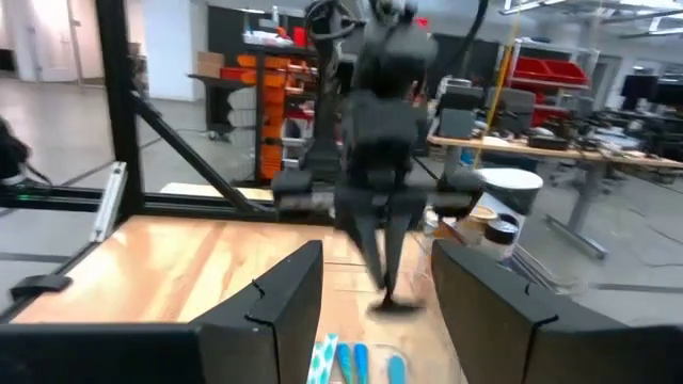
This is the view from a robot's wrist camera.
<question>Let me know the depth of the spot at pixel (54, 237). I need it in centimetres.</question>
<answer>209.6 cm.</answer>
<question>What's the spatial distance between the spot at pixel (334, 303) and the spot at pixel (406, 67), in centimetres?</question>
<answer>34.7 cm.</answer>
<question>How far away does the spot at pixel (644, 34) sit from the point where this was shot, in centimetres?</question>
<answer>459.8 cm.</answer>
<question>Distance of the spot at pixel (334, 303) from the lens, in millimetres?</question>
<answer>497 mm.</answer>
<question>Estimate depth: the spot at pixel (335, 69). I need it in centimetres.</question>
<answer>36.3 cm.</answer>
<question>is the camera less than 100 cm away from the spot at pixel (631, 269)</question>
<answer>No.</answer>
